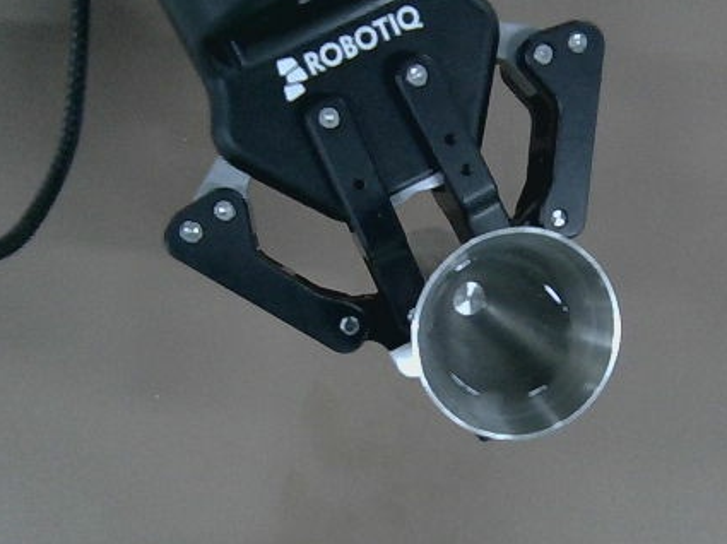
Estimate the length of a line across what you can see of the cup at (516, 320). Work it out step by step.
Actual size ~ 4.9 cm
Endpoints: (516, 228), (516, 440)
Size in pixels = 440 - 228 = 212 px
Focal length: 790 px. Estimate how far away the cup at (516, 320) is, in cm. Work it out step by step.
Depth = focal length * actual size / size in pixels = 790 * 4.9 / 212 = 18.3 cm
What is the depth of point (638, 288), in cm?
40.5
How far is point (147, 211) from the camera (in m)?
0.39
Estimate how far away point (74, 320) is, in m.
0.39
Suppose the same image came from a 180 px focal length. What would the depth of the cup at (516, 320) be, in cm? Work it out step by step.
Depth = focal length * actual size / size in pixels = 180 * 4.9 / 212 = 4.2 cm
